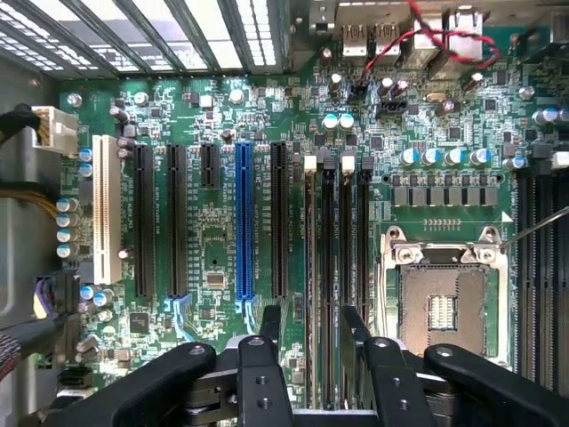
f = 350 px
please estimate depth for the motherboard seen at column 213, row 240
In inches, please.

8.4 inches

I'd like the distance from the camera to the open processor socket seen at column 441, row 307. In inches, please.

8.1 inches

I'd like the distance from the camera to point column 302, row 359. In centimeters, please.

21.0 centimeters

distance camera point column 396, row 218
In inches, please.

8.2 inches

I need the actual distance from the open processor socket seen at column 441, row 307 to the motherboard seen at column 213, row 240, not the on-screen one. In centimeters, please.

14.2 centimeters

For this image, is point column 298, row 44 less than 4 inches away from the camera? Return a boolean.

false

